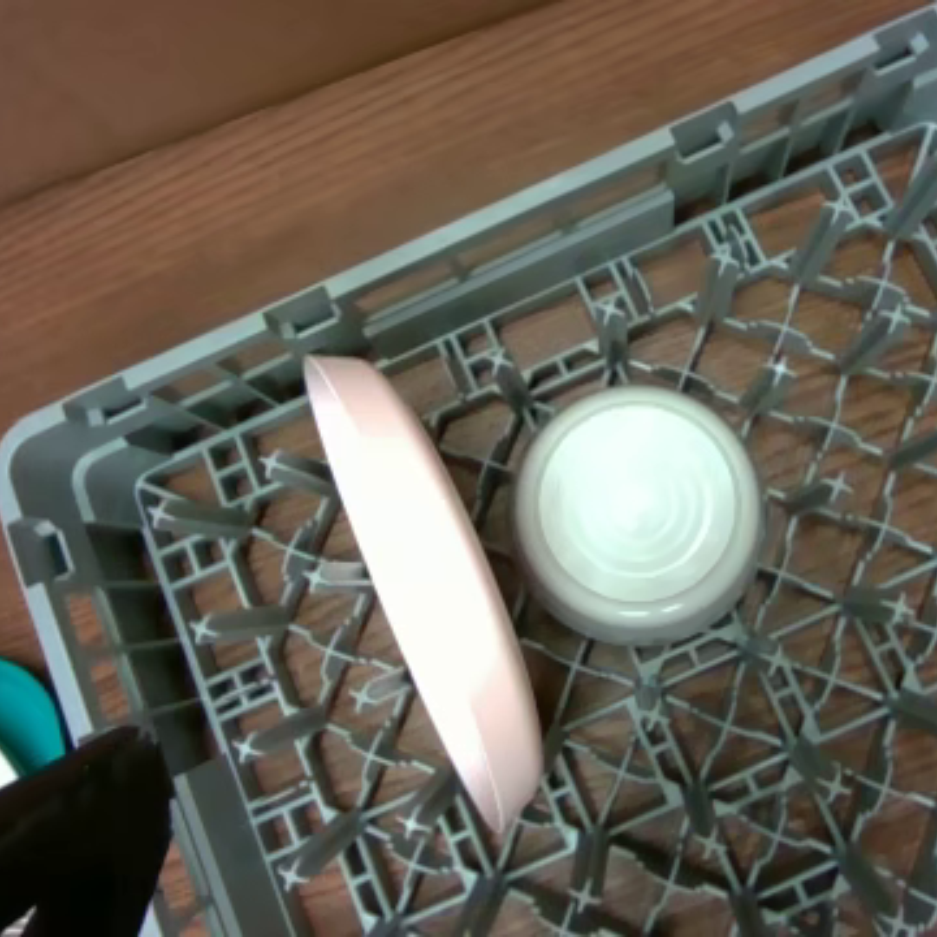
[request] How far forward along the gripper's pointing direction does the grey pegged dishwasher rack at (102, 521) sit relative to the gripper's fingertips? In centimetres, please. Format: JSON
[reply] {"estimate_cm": 28.5}
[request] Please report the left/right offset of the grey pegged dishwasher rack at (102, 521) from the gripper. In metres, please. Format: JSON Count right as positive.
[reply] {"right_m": -0.225}
